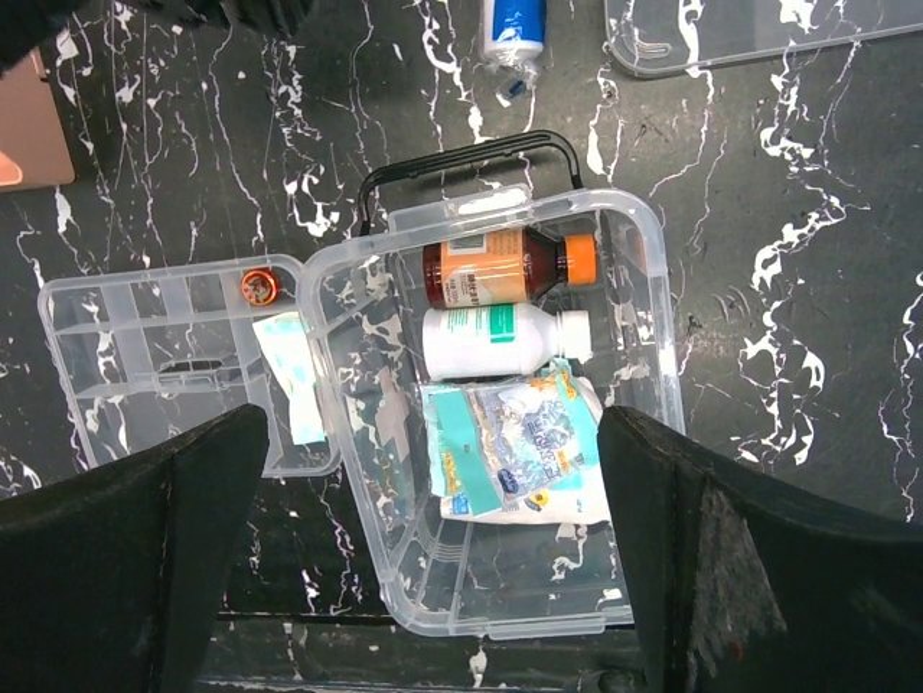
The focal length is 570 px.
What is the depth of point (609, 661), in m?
0.446
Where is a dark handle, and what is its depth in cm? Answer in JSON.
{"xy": [521, 143], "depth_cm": 27.0}
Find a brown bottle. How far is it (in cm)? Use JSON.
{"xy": [508, 266], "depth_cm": 32.1}
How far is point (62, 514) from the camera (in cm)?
7.4
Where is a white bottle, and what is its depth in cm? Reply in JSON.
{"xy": [508, 338], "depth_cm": 33.4}
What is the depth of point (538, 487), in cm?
34.3
